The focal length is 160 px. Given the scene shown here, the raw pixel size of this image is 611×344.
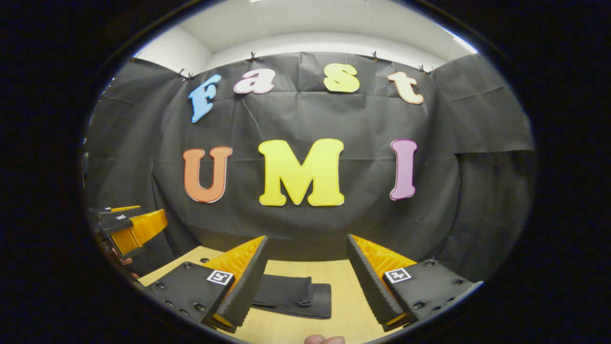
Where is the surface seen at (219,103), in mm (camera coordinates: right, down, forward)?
(-443, -416, 606)

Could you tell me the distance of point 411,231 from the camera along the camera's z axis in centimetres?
55.5

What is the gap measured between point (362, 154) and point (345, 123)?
16.1 centimetres

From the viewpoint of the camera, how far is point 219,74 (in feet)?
2.021

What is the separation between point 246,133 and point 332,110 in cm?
38.3

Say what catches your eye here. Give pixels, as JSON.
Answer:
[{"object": "table", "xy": [343, 301]}]

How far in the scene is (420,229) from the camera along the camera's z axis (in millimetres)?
549

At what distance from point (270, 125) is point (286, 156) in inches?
6.68

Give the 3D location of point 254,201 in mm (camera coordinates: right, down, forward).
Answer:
(-205, 117, 572)

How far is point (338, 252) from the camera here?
0.572 meters

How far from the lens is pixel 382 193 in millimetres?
562

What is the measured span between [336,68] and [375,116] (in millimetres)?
365

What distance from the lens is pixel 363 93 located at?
59.6cm

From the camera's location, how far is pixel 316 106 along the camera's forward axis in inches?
23.27

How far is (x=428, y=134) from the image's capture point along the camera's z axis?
1.845ft
